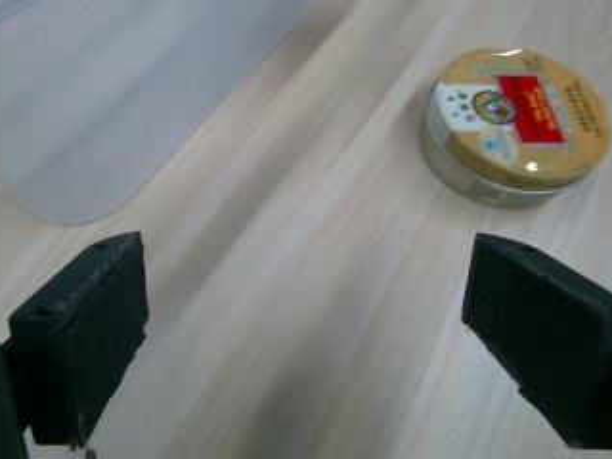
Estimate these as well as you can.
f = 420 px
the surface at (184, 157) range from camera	175 mm
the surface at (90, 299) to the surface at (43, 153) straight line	134 mm
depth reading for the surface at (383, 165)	185 mm
